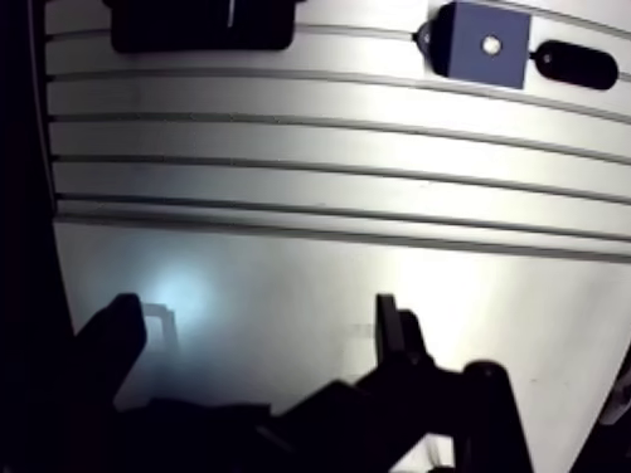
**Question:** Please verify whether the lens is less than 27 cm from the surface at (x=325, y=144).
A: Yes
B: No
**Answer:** B

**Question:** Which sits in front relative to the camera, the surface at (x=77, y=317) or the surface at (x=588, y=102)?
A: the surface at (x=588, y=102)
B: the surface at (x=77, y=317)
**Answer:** A

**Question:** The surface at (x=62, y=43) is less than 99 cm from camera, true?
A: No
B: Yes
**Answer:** B

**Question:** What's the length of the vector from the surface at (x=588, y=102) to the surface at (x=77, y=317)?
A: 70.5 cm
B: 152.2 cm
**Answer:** A

